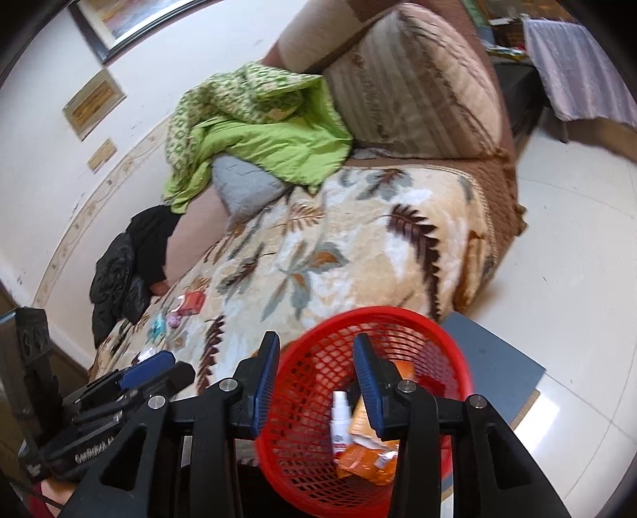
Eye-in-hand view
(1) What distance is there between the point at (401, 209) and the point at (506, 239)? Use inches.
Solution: Approximately 10.3 inches.
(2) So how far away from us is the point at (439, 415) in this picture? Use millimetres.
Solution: Approximately 64 millimetres.
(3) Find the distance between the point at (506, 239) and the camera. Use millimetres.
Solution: Approximately 384 millimetres.
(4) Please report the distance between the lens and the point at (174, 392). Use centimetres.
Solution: Approximately 13.5 centimetres.
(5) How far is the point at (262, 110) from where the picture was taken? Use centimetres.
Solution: Approximately 69.9 centimetres.
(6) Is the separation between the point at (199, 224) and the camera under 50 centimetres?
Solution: No.
